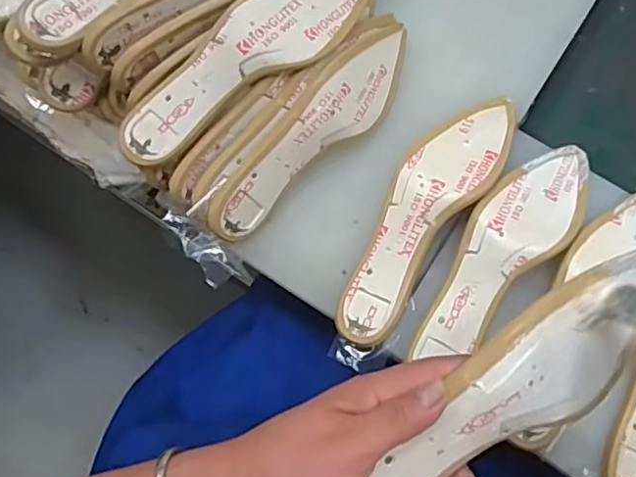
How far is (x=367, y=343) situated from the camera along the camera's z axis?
500mm

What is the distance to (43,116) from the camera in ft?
2.05

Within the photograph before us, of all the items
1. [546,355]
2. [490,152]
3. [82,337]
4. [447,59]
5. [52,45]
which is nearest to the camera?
[546,355]

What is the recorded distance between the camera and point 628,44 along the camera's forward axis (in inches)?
24.87

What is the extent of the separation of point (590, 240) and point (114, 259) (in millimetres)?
1115

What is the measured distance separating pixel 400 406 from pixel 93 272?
3.910ft

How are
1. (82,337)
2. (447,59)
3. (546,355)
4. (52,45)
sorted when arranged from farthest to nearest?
(82,337), (447,59), (52,45), (546,355)

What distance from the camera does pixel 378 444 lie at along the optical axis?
0.31 meters

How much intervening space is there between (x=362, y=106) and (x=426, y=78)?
88 mm

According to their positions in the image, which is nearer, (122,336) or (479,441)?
(479,441)

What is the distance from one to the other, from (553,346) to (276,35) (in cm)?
32.8

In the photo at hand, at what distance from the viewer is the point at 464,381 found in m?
0.33

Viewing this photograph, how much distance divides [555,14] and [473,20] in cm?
8.9

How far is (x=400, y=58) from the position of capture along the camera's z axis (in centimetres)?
58.1

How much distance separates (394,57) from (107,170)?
292 millimetres

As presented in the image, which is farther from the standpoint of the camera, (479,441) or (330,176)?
(330,176)

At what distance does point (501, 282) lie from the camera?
0.49 meters

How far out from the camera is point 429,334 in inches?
19.85

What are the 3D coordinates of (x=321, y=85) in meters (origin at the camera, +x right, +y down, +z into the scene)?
(0.004, -0.133, 0.508)

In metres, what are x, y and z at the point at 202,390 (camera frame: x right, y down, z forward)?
(-0.107, 0.140, 0.590)

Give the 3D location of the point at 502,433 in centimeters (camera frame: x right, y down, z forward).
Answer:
(10.4, 10.8, 34.2)

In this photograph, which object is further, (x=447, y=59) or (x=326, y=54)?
(x=447, y=59)

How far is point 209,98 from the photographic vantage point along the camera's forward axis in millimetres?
505
